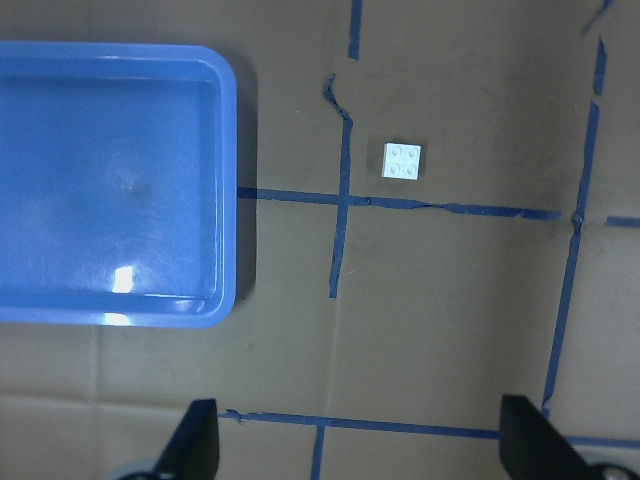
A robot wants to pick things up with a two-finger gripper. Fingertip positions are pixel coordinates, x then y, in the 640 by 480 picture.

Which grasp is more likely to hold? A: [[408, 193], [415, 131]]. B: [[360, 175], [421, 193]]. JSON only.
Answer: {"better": "A", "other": "slips"}

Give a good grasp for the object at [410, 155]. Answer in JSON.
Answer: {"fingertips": [[371, 160], [427, 163]]}

